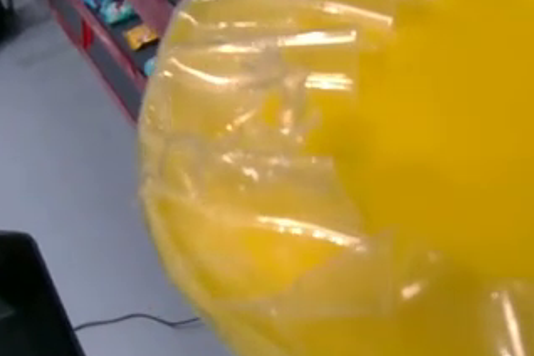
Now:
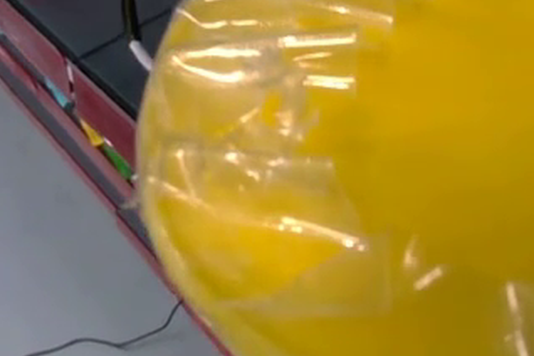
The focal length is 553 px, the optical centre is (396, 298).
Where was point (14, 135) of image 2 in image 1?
[100, 118]
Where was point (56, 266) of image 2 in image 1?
[123, 243]
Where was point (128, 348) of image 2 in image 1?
[179, 327]
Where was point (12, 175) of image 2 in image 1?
[94, 154]
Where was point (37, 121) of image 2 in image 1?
[123, 107]
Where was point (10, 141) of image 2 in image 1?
[96, 123]
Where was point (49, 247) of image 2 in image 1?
[119, 225]
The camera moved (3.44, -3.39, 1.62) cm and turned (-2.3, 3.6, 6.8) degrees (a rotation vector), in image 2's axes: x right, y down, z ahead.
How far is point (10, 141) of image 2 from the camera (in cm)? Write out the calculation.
Match in image 1: (96, 123)
Lens distortion: small
With the camera's turn undone = (96, 123) rotated by (2.3, -3.6, -6.8) degrees = (24, 132)
Disparity in x = 24 - 10 = 14 px
Pixels from centre = 24 - 396 = -372 px
Depth = (focal length * move right - pixels from centre * move ahead) / disparity = (553 * 3.44 - (-372) * 1.62) / 14 = (1902.32 - (-602.64)) / 14 = 2504.96 / 14 = 178.9 cm
